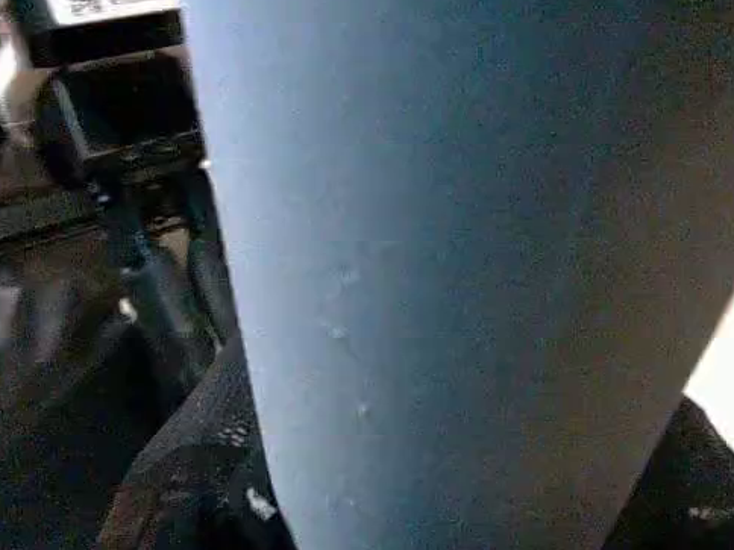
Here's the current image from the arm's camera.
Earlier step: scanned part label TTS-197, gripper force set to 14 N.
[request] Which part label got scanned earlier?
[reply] The scanned label was TTS-197.
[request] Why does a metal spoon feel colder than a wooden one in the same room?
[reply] Metal conducts heat away from your hand faster than wood does.
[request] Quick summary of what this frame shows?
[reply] A large, smooth blue-grey surface with a few pale scuffs fills most of the view, with blurry dark objects behind it on the left and dark textured material near the bottom corners.
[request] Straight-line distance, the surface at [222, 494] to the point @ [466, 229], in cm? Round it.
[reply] 4 cm
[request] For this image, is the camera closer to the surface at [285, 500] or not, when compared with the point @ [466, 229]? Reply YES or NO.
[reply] NO
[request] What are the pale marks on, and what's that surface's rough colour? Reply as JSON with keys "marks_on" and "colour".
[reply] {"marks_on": "large smooth surface", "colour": "blue-grey"}
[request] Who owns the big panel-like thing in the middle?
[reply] Can't tell who owns it from a photo.
